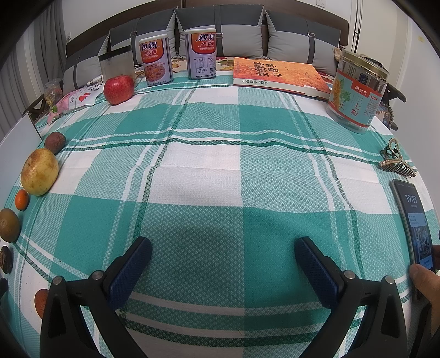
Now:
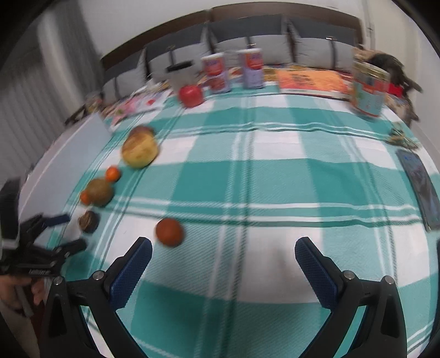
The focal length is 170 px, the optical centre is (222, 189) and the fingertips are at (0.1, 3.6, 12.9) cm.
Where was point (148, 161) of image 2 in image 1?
[46, 188]
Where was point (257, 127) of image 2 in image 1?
[177, 136]
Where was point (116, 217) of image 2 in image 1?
[21, 260]
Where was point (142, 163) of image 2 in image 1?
[37, 191]
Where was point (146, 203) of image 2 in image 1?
[38, 252]
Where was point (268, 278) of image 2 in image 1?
out of view
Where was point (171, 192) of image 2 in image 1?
[54, 243]
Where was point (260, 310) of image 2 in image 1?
out of view
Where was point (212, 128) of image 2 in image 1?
[121, 138]
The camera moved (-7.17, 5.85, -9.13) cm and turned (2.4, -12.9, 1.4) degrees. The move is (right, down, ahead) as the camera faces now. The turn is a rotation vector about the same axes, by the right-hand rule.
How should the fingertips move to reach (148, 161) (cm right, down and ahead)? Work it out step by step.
Match in image 1: (46, 188)
Lens distortion: too large to triangulate
Depth by eye ≈ 26.5 cm
Right of the camera ≈ -12.5 cm
Down from the camera ≈ -4.8 cm
Offset = (right, down, depth) - fingertips = (-12.5, -4.8, 26.5) - (0.1, 3.6, 12.9) = (-12.6, -8.4, 13.6) cm
Between the fingers? no
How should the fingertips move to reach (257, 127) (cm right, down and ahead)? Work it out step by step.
Match in image 1: (177, 136)
Lens distortion: too large to triangulate
Depth by eye ≈ 28.1 cm
Right of the camera ≈ 6.2 cm
Down from the camera ≈ -11.0 cm
Offset = (right, down, depth) - fingertips = (6.2, -11.0, 28.1) - (0.1, 3.6, 12.9) = (6.1, -14.6, 15.2) cm
Between the fingers? no
